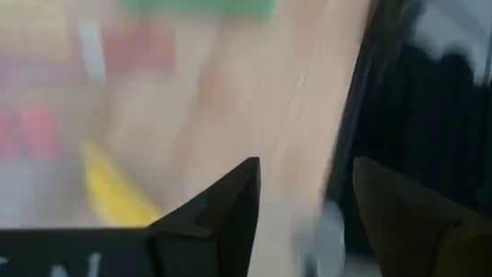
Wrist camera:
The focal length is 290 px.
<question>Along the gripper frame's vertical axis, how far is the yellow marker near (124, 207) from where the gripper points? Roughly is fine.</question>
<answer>down 7 centimetres</answer>
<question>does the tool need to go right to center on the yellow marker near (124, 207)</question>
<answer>nope</answer>
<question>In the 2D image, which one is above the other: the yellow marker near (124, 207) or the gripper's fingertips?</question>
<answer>the gripper's fingertips</answer>
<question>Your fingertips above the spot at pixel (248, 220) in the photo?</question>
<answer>yep</answer>
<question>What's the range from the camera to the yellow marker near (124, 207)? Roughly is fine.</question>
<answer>21 centimetres</answer>
